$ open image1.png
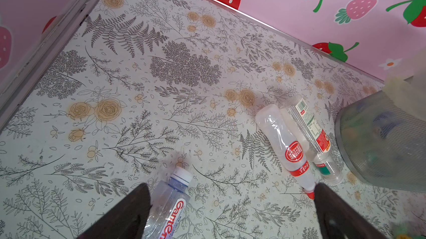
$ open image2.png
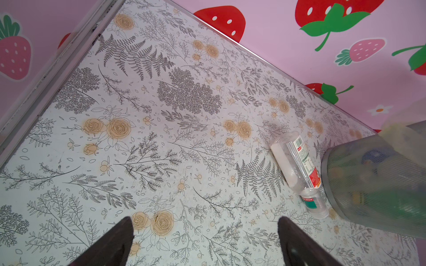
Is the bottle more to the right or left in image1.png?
right

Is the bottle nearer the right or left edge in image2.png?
right

